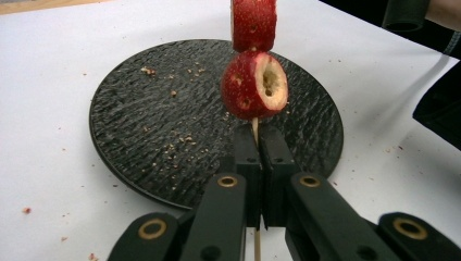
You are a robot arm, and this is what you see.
Not the length, the width: how wide is the red fruit @ column 253, row 81? Roughly is fine.
Answer:
1 in
Need the farther of the black textured plate @ column 162, row 135 and the red fruit @ column 253, row 81 from the camera.
Options: the black textured plate | the red fruit
Answer:
the black textured plate
